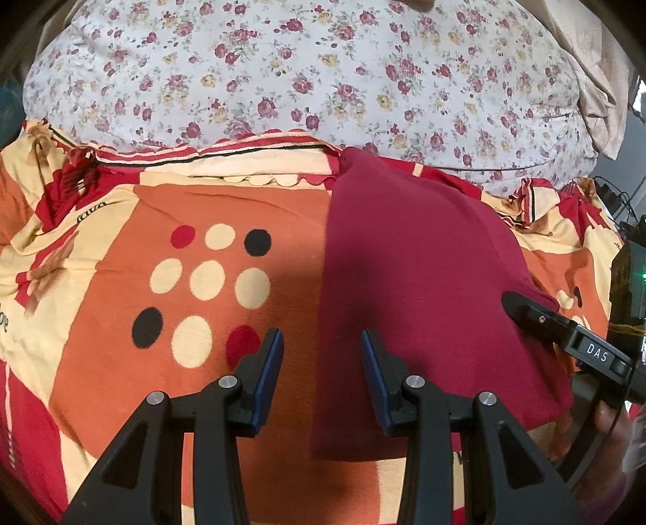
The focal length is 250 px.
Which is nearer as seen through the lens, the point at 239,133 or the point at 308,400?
the point at 308,400

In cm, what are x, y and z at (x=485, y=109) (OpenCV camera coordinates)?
(29.6, -29.2, 30.7)

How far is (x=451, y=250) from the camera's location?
0.164 metres

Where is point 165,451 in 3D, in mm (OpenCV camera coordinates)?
(-45, 52, 46)

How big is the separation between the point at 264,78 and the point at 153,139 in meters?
0.187

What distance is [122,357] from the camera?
0.126 metres

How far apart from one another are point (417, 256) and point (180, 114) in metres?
0.361

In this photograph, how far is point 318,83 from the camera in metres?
0.271

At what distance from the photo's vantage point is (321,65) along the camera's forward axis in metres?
0.259

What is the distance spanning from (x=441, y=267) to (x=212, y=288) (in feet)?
0.549

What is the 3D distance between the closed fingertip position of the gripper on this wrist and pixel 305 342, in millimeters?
37

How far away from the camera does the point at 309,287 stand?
0.194 metres

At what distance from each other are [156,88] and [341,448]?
0.468 meters

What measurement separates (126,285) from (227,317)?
10.1 cm

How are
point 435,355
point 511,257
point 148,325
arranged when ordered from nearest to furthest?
point 435,355 → point 148,325 → point 511,257

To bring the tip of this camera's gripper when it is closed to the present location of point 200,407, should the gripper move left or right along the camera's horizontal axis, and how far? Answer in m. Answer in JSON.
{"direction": "left", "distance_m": 0.038}

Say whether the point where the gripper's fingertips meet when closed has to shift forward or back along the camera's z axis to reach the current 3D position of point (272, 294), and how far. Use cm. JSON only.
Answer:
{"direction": "forward", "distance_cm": 5.4}

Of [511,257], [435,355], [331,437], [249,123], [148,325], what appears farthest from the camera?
[249,123]

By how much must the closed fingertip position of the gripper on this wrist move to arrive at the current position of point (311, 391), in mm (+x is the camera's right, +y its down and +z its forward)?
(-7, 41, 12)

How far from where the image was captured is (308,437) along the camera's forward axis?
123mm

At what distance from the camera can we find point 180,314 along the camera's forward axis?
0.515 feet

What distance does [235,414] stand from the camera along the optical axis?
6.6 centimetres

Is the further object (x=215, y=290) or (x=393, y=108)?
(x=393, y=108)

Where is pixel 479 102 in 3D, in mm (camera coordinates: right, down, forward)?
(279, -300, 302)

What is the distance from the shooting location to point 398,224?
0.172 meters

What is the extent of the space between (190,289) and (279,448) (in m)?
0.131

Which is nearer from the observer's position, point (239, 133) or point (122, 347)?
point (122, 347)
